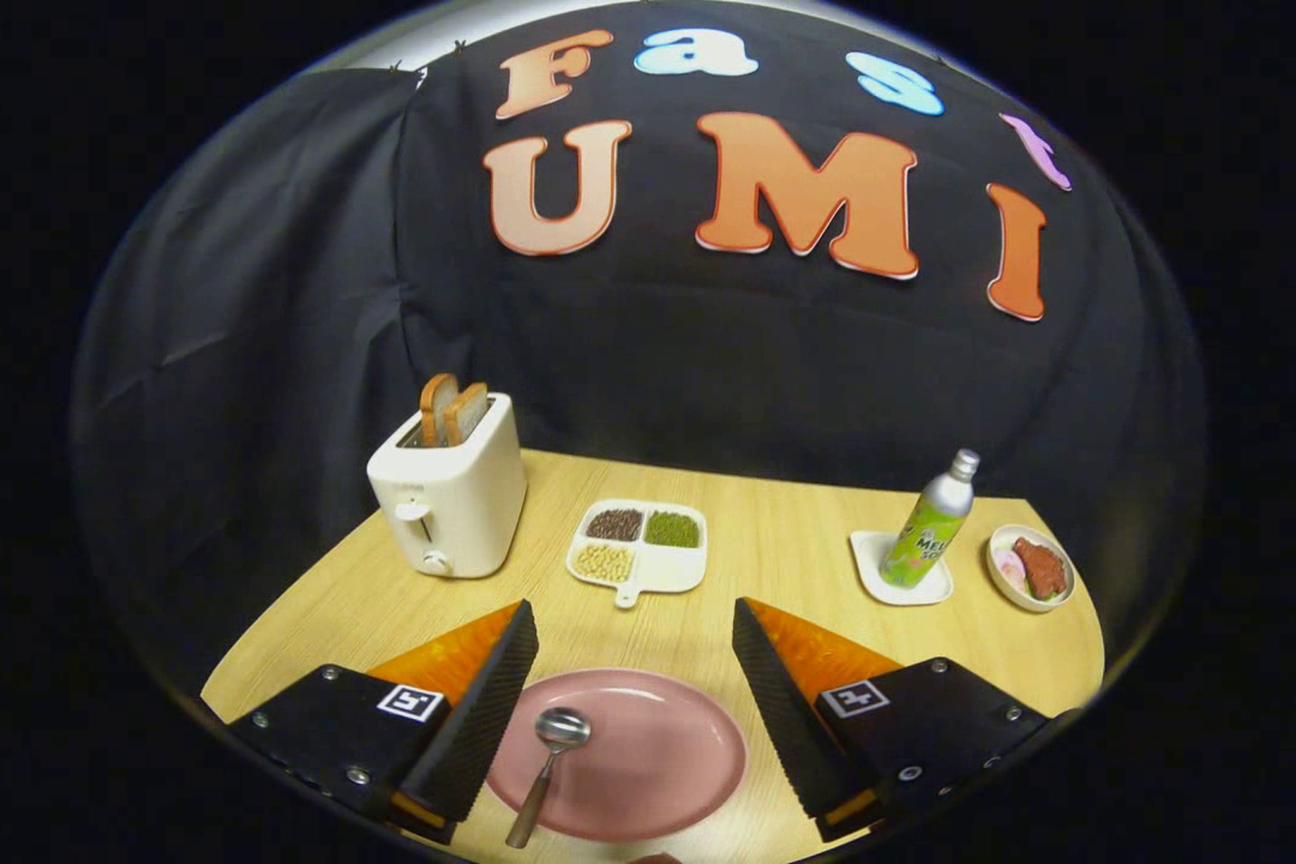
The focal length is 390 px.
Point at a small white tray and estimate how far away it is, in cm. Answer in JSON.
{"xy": [666, 565], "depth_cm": 43.1}
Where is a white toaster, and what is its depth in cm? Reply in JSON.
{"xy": [448, 487], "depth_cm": 33.5}
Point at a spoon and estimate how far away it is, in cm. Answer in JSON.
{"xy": [559, 721], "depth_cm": 23.3}
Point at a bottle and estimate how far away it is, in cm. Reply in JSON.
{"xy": [943, 505], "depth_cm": 30.4}
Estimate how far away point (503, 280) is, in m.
0.67
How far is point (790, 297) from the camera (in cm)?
53.4
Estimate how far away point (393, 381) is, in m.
0.73
